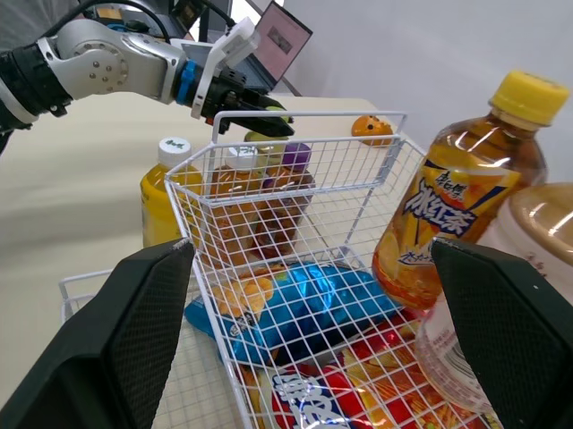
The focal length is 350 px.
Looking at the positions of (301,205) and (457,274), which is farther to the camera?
(301,205)

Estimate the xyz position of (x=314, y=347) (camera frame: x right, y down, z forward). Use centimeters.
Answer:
(2.1, 10.8, 28.8)

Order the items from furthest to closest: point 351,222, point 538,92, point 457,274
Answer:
point 351,222 > point 538,92 > point 457,274

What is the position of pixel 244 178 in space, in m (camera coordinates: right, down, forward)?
(-0.041, -0.035, 0.329)

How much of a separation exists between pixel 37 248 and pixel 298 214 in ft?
0.925

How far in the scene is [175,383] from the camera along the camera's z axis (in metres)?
0.302

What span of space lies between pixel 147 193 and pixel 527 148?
285 millimetres

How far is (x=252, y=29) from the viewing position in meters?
0.336

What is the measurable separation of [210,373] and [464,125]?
0.282 metres

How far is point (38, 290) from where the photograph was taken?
0.337 m

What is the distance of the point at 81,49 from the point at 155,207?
0.514 ft

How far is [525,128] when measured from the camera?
0.539 feet

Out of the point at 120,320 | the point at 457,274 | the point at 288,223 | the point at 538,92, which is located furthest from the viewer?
the point at 288,223

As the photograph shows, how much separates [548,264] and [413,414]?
145 mm

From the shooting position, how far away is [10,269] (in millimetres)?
346

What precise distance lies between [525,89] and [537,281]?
123 millimetres

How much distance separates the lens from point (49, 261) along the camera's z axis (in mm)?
363

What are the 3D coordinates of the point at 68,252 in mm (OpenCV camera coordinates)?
(-239, 40, 376)

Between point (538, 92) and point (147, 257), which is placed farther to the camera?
point (538, 92)

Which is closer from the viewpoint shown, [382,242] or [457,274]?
[457,274]

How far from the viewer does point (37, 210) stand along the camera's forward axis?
40.7cm

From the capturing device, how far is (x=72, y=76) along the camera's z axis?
320 millimetres

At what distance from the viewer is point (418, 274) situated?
8.63 inches
